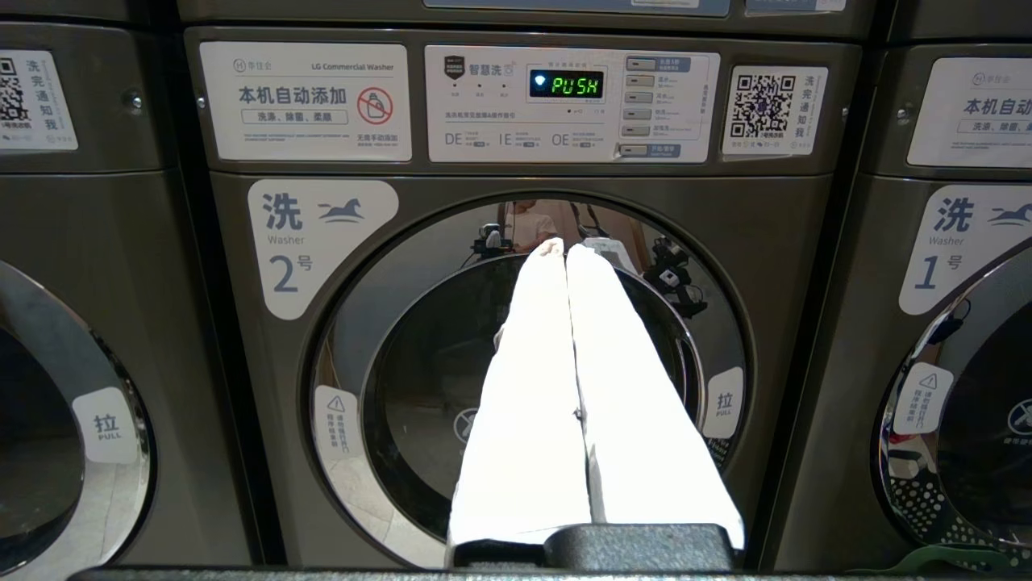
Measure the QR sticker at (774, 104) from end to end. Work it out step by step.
Physical size ≈ 8.4 cm
Edge pixels: (774, 154), (775, 67)
Size in pixels = √((775 - 774)² + (154 - 67)²) = 87 px
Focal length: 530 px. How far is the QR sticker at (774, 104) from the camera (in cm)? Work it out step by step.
Distance from the camera = focal length × physical size / size in pixels = 530 × 8.4 / 87 = 51.2 cm
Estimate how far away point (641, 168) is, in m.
0.538
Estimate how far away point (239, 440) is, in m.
0.685
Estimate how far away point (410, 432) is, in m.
0.656
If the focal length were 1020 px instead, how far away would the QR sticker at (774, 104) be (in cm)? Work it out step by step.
Distance from the camera = focal length × physical size / size in pixels = 1020 × 8.4 / 87 = 98.5 cm
